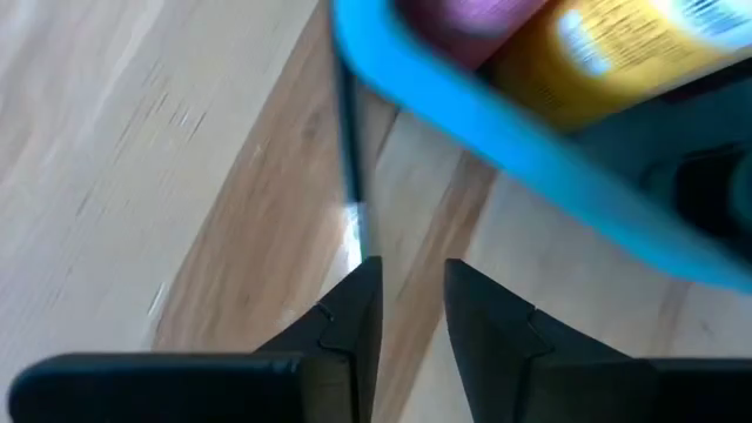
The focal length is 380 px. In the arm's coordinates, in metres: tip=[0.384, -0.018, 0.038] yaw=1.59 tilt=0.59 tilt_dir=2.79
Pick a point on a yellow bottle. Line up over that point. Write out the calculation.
Yellow bottle: at (602, 53)
Going straight down, the gripper lands at: (392, 282)
Offset right in the picture ≈ 0.039 m
Offset up in the picture ≈ 0.055 m
Picture right, in the arm's axes = (cos(yaw), sin(yaw)) = (cos(1.59), sin(1.59)) = (-0.019, 1.000)
Picture up, in the arm's axes = (-sin(yaw), cos(yaw)) = (-1.000, -0.019)
Move = offset right × picture right + offset up × picture up = 0.039 × (-0.019, 1.000) + 0.055 × (-1.000, -0.019) = (-0.056, 0.038) m
Target = tip + move = (0.384, -0.018) + (-0.056, 0.038) = (0.328, 0.020) m
Length of the move = √((-0.056)² + 0.038²) = 0.068 m
Already lined up (within 0.02 m)? 0.068 ≥ 0.02, so no
